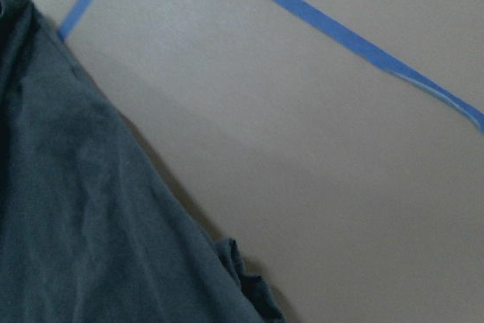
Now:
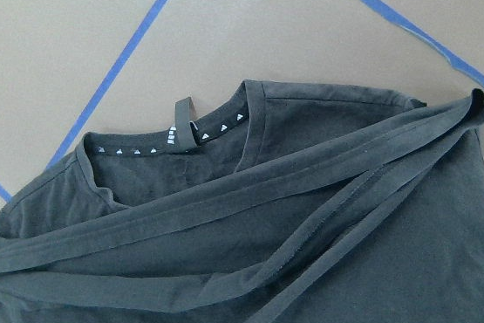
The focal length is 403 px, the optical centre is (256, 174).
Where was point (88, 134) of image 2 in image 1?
out of view
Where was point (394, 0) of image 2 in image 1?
[383, 37]
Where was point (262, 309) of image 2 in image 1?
out of view
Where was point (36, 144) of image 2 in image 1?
out of view
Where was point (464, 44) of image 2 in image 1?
out of view
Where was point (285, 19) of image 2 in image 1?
[225, 69]
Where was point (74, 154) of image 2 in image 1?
out of view
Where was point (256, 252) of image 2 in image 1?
out of view
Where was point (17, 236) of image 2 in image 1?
out of view
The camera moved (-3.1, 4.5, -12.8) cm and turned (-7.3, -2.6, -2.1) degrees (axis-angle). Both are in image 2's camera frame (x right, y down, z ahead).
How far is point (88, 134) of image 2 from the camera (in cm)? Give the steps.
Match in image 1: out of view, so can't triangulate
Depth ≈ 41.2 cm
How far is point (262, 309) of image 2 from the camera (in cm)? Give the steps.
Match in image 1: out of view, so can't triangulate
Depth ≈ 36.0 cm
